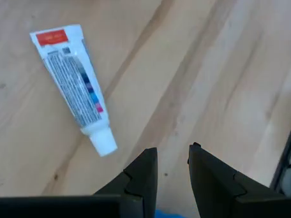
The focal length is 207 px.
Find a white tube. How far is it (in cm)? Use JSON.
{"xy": [73, 88], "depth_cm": 14.8}
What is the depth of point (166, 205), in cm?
19.8
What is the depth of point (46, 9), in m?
0.154
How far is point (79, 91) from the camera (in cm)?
14.9
